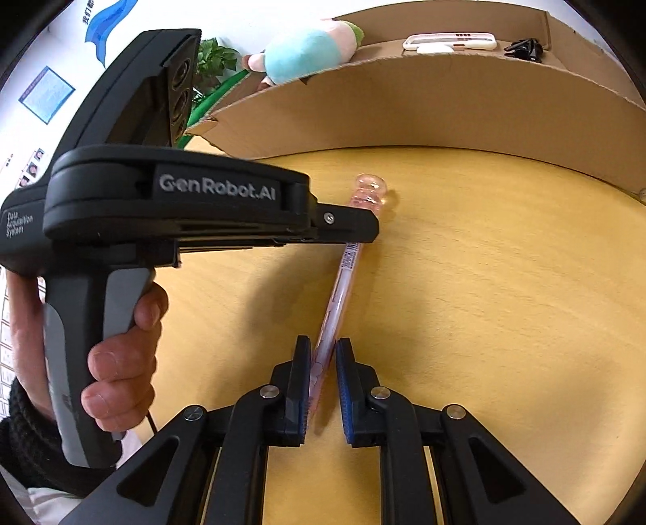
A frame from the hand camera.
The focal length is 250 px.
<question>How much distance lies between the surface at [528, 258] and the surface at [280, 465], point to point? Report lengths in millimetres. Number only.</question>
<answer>194</answer>
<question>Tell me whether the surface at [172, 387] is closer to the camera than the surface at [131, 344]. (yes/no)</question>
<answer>No</answer>
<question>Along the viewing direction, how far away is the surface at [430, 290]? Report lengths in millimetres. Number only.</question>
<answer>126</answer>
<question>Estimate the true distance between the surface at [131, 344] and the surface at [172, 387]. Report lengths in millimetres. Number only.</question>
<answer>154</answer>
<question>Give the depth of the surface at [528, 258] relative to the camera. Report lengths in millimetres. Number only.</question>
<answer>102</answer>
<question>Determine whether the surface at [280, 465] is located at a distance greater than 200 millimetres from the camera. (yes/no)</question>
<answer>No</answer>
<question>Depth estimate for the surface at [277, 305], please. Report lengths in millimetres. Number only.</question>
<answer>166</answer>
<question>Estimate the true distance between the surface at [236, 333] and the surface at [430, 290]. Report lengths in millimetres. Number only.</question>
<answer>137</answer>
